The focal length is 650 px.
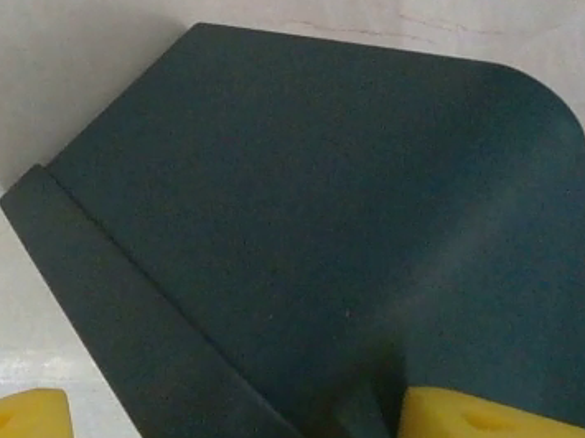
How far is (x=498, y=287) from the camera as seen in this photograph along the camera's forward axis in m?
0.105

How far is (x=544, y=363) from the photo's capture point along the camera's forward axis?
118 millimetres

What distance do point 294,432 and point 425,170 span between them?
0.045 meters

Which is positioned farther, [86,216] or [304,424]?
[86,216]

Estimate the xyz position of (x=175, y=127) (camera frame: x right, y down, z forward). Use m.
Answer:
(-0.028, -0.022, 0.151)

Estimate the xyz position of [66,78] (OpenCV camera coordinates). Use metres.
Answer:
(-0.063, -0.039, 0.175)

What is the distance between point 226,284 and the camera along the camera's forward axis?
0.106m

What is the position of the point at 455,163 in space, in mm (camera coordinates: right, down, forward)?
(25, -9, 103)

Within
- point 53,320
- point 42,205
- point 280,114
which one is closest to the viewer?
point 280,114

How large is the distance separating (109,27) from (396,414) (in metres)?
0.132

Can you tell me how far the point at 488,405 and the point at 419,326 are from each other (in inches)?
0.58

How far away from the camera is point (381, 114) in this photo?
119 millimetres

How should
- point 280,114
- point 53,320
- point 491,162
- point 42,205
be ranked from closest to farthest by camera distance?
point 491,162 < point 280,114 < point 42,205 < point 53,320

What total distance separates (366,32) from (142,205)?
0.125 meters

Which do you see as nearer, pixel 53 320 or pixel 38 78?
pixel 38 78

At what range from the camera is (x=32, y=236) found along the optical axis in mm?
150

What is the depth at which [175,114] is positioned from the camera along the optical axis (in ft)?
0.508

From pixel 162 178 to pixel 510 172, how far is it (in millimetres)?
70

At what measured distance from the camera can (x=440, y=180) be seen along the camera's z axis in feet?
0.335

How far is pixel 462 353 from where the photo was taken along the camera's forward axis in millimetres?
103

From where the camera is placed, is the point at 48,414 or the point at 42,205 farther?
the point at 42,205

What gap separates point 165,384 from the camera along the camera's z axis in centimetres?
9.8
